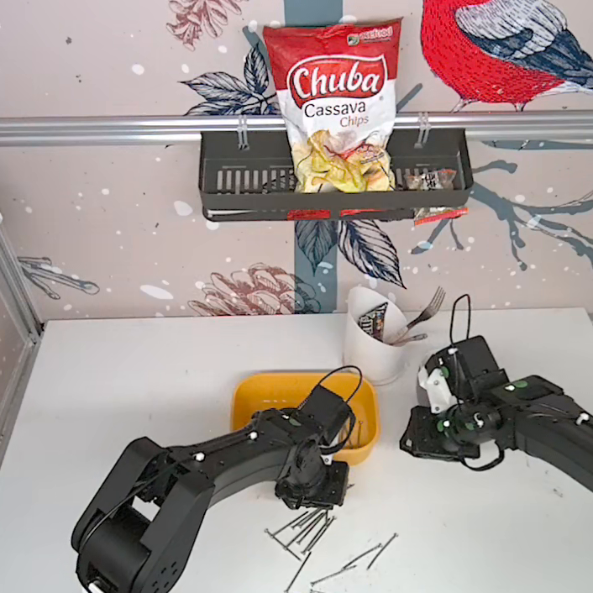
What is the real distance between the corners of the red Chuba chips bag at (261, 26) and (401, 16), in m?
0.18
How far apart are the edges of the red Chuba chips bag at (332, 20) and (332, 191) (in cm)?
21.7
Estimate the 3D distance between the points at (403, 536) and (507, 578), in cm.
16.2
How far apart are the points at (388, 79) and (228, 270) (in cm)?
49.7
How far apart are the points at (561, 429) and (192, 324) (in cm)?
82.9
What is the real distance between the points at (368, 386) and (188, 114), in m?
0.53
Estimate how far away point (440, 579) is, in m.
0.90
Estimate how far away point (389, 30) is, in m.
0.80
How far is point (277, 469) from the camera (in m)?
0.70
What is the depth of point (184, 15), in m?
0.86
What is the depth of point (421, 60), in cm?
91.4
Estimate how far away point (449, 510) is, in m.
0.97
